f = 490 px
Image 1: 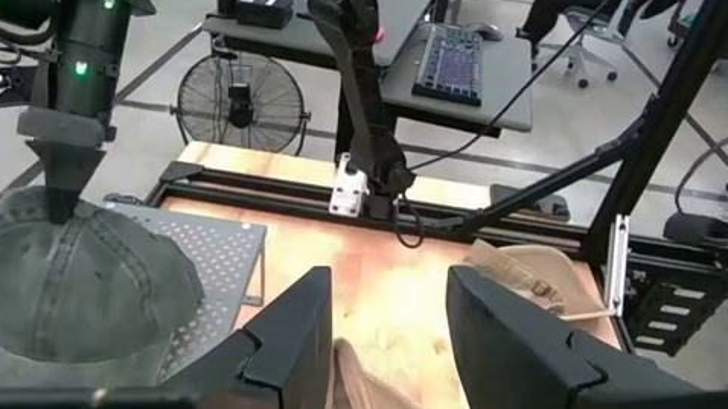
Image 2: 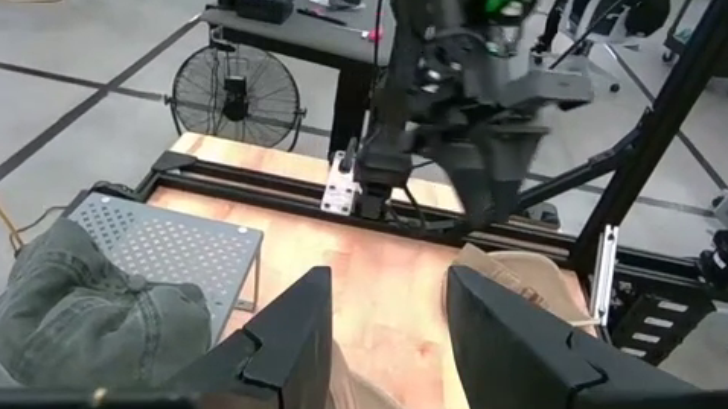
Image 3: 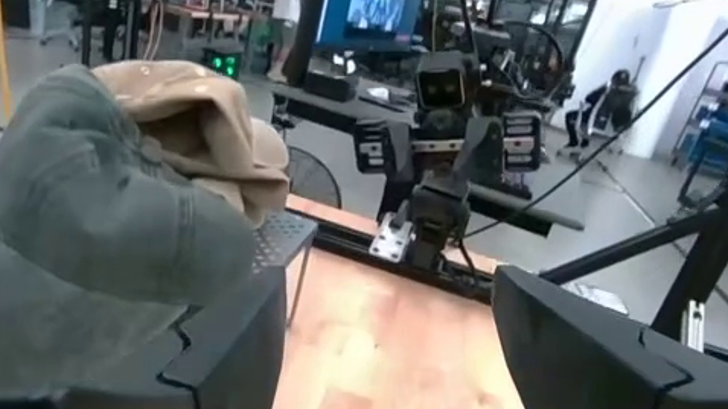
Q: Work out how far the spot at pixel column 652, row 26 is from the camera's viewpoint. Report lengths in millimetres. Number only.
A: 5061
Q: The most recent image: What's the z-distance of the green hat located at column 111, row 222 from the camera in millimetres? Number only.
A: 284
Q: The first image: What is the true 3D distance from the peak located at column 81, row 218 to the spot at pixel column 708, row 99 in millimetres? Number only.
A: 4327
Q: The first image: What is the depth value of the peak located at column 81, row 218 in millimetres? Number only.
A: 406
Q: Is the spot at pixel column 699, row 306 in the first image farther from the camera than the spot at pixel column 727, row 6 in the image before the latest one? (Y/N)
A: Y.
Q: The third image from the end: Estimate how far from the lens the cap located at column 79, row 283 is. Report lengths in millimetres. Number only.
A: 380
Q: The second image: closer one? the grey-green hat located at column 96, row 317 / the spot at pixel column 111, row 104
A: grey-green hat located at column 96, row 317
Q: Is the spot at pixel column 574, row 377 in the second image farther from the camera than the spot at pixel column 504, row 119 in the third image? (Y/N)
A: N.
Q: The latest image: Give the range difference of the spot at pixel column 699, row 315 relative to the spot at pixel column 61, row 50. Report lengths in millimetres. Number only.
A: -3640
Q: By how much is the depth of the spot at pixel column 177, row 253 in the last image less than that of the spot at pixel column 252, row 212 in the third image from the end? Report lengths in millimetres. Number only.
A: 530
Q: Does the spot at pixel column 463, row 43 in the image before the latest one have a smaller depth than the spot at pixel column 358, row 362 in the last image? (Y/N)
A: Y.
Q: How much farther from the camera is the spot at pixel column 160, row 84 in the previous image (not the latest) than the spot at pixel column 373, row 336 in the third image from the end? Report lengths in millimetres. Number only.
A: 2017
